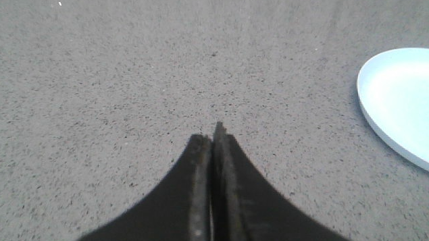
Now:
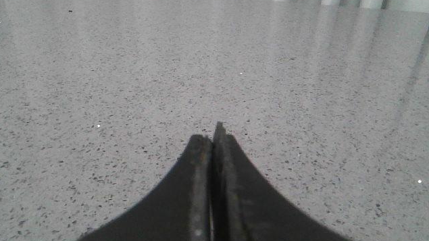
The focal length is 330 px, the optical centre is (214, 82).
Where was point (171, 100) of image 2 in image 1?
[96, 150]
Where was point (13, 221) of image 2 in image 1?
out of view
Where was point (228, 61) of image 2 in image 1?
[150, 74]
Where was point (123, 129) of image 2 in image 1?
[52, 206]
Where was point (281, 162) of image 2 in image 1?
hidden
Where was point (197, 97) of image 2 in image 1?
[122, 139]
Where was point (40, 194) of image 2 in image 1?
out of view
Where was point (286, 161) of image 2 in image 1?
hidden
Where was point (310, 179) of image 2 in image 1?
hidden
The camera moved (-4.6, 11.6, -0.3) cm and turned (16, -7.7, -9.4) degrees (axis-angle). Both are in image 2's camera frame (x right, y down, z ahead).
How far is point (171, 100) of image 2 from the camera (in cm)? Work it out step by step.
In image 1: (96, 150)
Lens distortion: small
Without the rotation = (96, 150) rotated by (-16, 7.7, 9.4) degrees = (118, 230)
Disparity in y = 230 - 100 = 130 px
Pixels from centre = 230 - 82 = 148 px
Depth = (focal length × move down - pixels from centre × move ahead) / disparity = (330 × 11.6 - 148 × (-0.3)) / 130 = (3828 - (-44.4)) / 130 = 3872.4 / 130 = 29.8 cm
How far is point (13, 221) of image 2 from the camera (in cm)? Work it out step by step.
In image 1: out of view, so can't triangulate
Depth by eye ≈ 17.4 cm
